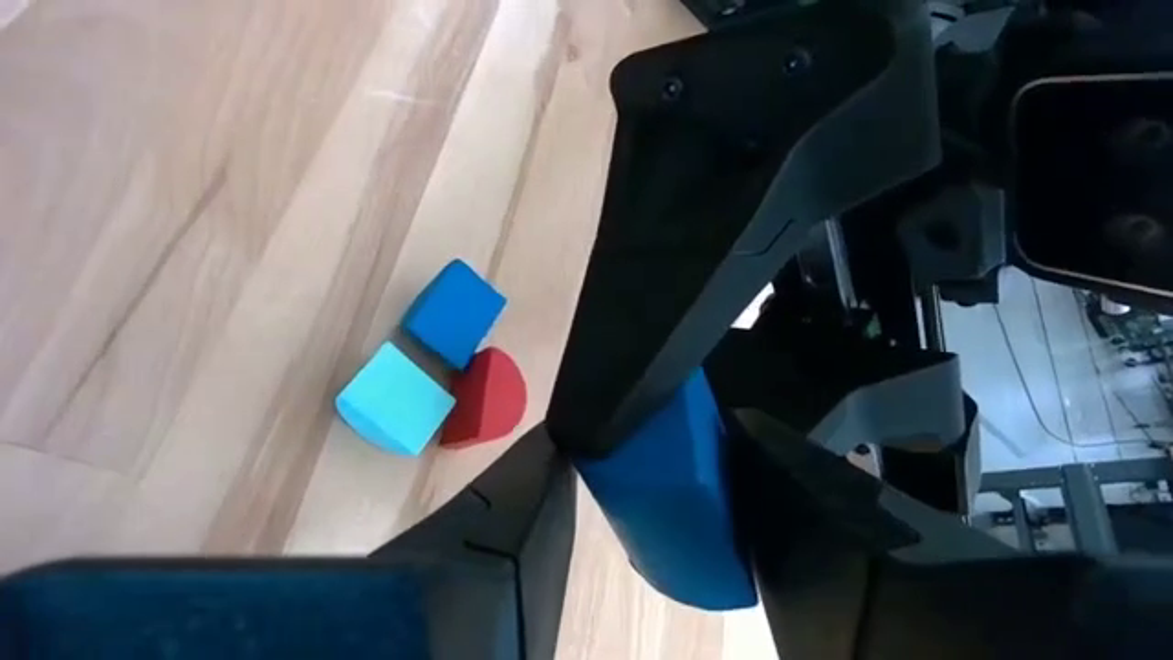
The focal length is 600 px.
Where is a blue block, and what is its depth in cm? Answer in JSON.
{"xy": [453, 310], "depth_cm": 24.6}
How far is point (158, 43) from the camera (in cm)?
21.8
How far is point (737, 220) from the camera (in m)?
0.09
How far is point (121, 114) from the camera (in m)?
0.20
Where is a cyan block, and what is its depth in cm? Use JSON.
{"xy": [394, 398], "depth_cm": 22.2}
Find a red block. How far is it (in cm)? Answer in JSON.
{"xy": [486, 398], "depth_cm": 23.8}
